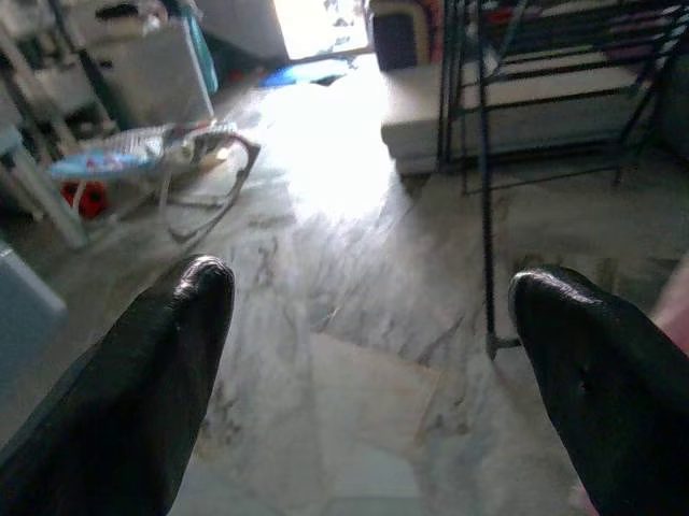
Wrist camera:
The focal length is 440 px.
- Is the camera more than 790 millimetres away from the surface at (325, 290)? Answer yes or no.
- Yes
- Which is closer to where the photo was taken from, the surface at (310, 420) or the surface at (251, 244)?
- The surface at (310, 420)
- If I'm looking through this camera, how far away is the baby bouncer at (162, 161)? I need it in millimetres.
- 1321 millimetres
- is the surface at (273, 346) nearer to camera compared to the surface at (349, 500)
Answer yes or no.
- No
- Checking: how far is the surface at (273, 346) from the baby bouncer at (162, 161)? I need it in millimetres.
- 709 millimetres
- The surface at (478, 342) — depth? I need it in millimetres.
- 924 millimetres
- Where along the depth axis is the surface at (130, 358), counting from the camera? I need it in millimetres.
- 60 millimetres
